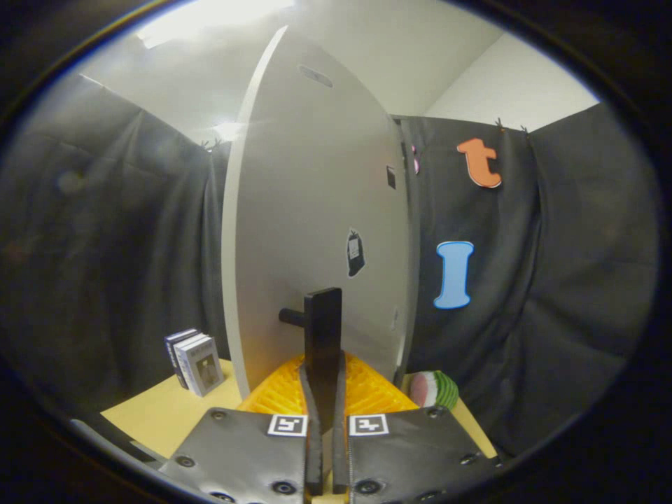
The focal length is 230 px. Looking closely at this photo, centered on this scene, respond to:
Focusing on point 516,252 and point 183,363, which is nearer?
point 183,363

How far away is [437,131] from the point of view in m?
0.802

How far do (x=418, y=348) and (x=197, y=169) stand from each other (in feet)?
4.629

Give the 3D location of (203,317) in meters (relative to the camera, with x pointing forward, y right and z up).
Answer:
(0.959, -0.657, -0.366)

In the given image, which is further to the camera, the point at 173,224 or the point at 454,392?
the point at 173,224

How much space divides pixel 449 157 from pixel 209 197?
3.678ft

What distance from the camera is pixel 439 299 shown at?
81.9 centimetres

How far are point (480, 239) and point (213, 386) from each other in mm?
1210

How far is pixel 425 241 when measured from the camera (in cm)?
83.2

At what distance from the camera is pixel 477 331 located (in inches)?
30.49

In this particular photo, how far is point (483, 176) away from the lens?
29.96 inches

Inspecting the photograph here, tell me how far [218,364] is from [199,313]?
1.258 feet

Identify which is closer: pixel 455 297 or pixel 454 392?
pixel 454 392

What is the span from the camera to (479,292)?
776mm

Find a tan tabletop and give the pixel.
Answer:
[184,412]

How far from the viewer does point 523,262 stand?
72.0 cm

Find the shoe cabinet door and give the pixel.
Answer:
[310,210]

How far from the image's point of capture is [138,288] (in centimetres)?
67.0

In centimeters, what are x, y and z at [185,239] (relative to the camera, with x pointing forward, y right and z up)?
(90.4, -69.6, 7.3)
